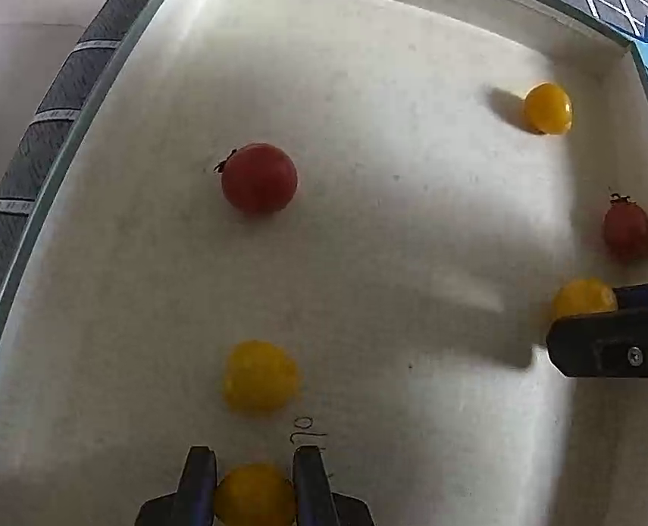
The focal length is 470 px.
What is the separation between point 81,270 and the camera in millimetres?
128

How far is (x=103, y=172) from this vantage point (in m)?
0.137

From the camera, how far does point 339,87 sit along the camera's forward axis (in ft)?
0.557

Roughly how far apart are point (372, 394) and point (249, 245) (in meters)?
0.057

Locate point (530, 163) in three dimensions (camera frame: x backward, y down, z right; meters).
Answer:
(-0.169, -0.041, 0.082)

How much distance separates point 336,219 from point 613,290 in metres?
0.098

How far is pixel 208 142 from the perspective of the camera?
0.153 m

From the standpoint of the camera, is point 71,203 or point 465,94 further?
point 465,94

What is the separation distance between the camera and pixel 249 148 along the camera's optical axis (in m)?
0.133

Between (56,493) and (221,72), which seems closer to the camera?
(56,493)

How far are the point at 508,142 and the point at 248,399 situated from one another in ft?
0.450

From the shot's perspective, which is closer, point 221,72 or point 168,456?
point 168,456

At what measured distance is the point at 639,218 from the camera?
15.0cm

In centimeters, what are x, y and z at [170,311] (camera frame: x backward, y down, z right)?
(-13.0, 1.4, -4.4)

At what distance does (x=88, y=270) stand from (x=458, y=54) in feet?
0.568

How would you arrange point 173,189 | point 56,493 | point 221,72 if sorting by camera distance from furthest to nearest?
point 221,72 > point 173,189 > point 56,493

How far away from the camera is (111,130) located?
0.448ft

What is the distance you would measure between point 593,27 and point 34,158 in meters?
0.252

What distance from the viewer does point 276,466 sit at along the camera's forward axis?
0.118 metres

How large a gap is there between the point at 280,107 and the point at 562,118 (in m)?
0.110

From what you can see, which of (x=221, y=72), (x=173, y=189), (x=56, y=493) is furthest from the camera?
(x=221, y=72)

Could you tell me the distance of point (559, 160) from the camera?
0.173m

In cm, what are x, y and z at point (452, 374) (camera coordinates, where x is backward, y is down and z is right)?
(-13.4, 3.2, 3.9)
